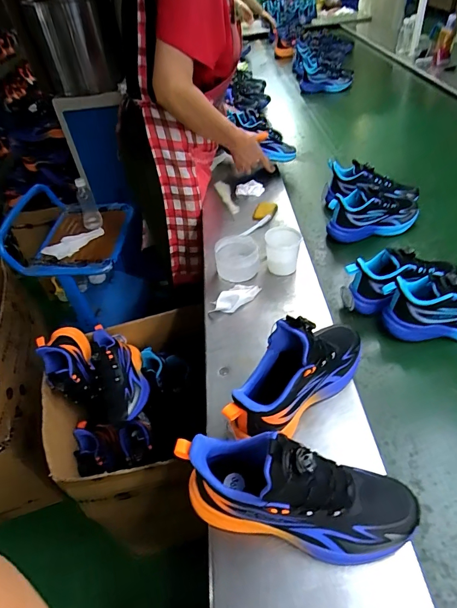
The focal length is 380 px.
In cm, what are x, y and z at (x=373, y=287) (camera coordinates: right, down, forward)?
(26.0, -3.0, 68.1)

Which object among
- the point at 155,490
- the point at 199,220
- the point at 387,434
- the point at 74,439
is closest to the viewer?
the point at 387,434

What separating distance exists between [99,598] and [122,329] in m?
0.68

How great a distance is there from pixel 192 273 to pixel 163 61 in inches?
23.41

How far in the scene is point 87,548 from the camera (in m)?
1.12

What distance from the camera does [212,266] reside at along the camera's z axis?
834mm

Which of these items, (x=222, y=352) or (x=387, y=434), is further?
(x=222, y=352)

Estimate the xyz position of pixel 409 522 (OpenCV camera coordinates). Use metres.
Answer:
(0.200, 0.241, 0.419)

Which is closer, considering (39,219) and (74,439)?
(74,439)

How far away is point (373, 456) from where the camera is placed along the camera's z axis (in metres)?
0.54

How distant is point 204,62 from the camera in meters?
0.86

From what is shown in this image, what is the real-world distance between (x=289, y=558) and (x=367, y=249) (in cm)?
67.5

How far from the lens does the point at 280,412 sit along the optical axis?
0.50 metres

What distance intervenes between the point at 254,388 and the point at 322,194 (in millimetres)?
678

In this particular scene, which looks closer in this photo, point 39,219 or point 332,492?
point 332,492

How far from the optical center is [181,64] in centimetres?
76.4

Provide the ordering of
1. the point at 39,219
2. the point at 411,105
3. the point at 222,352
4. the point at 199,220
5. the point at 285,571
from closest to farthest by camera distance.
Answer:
the point at 285,571, the point at 222,352, the point at 199,220, the point at 39,219, the point at 411,105

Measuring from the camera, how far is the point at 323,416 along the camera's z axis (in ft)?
1.88

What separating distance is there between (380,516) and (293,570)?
0.12 m

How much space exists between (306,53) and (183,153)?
1396 mm

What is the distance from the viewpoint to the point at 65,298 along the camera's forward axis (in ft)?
4.51

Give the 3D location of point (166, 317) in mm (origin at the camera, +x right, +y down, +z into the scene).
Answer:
(-164, 35, 1004)

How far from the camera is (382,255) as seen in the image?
716 millimetres
